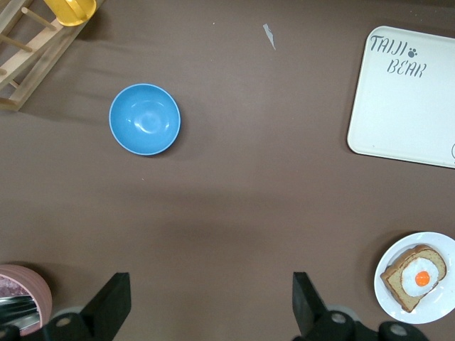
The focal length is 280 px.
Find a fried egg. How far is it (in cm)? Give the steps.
Pixel: (419, 276)
Edge pixels: (405, 291), (433, 263)
Size in pixels = √((433 − 405)² + (291 − 263)²) = 40 px
Actual size ≈ 8.9 cm
Depth = focal length × actual size / size in pixels = 280 × 8.9 / 40 = 62.3 cm
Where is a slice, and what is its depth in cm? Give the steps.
Pixel: (413, 257)
Edge pixels: (393, 296), (436, 252)
Size in pixels = √((436 − 393)² + (296 − 252)²) = 62 px
Actual size ≈ 14.1 cm
Depth = focal length × actual size / size in pixels = 280 × 14.1 / 62 = 63.7 cm
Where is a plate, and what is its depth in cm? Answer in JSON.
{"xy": [436, 305], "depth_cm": 64.4}
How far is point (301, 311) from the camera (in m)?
0.130
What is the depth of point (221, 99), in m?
0.576
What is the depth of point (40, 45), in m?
0.489
